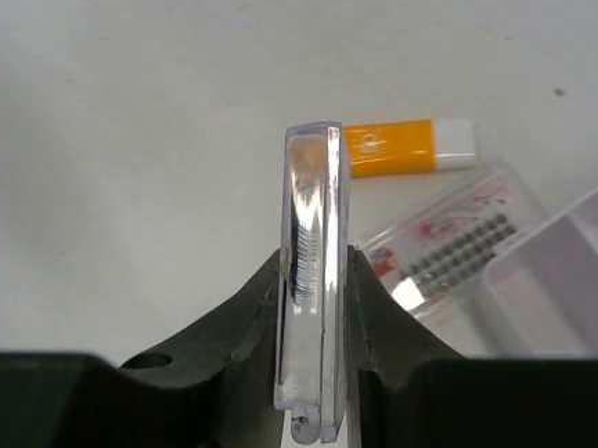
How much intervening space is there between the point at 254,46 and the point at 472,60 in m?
0.168

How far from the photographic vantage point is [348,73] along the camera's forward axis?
1.307ft

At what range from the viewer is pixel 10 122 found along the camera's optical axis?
44.5 cm

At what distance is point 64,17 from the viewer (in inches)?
18.49

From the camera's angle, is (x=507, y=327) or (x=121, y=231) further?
(x=121, y=231)

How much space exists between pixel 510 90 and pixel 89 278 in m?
0.323

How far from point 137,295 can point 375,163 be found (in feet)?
0.602

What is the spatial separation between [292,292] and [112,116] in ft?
1.167

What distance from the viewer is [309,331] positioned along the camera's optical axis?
0.376 ft

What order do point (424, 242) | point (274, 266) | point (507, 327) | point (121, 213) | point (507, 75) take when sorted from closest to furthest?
point (274, 266), point (507, 327), point (424, 242), point (507, 75), point (121, 213)

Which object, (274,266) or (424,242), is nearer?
(274,266)

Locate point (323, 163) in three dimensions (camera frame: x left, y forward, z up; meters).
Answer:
(-0.005, 0.119, 0.013)

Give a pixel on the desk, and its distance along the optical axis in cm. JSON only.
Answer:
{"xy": [107, 71], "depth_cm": 44.2}

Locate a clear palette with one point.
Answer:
(312, 209)

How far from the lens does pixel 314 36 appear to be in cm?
41.5

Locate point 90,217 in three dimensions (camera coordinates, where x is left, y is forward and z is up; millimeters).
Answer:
(150, 404, 5)

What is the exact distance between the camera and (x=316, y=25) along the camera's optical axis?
1.370 ft

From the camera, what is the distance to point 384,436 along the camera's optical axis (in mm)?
51

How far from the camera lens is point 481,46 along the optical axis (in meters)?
0.384
